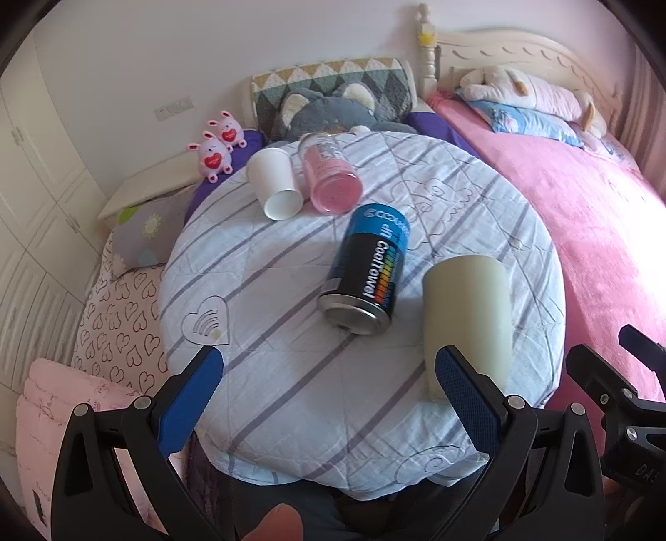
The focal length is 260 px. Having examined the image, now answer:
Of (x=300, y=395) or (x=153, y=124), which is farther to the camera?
(x=153, y=124)

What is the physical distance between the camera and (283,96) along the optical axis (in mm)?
874

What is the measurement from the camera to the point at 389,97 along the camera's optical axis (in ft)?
2.826

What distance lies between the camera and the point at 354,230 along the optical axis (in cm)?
23.2

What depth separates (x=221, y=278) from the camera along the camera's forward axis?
0.294 meters

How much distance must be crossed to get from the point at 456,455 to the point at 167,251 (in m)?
1.122

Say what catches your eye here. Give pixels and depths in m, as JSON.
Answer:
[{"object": "round covered table", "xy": [267, 291], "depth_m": 0.273}, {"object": "pale green cup", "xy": [468, 316], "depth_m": 0.159}, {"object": "pink bottle", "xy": [331, 179], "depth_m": 0.293}, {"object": "white paper cup", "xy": [275, 183], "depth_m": 0.306}]

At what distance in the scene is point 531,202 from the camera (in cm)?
50.8

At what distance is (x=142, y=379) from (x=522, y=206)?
3.654ft

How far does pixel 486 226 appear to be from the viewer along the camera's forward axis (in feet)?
0.923

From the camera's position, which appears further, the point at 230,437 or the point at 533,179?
the point at 533,179

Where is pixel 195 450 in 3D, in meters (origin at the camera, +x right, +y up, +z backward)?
(-0.344, -0.458, -0.485)

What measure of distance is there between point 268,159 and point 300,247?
0.138 metres

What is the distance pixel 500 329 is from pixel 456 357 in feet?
0.300

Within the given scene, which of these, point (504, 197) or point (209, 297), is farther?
point (504, 197)

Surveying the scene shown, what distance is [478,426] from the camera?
0.065 m

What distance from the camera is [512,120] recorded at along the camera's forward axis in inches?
27.92

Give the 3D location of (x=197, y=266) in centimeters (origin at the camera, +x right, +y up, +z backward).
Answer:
(-17.4, 1.1, -31.3)
